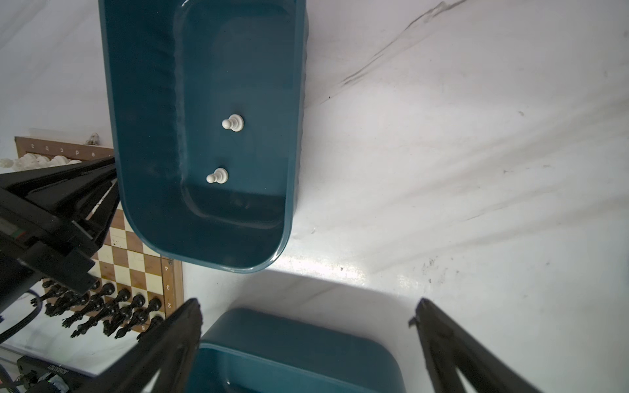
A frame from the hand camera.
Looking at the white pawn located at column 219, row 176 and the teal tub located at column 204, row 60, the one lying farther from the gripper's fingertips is the teal tub.
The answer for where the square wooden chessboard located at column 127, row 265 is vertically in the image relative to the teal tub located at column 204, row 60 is down.
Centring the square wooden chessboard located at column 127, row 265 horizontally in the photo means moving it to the right.
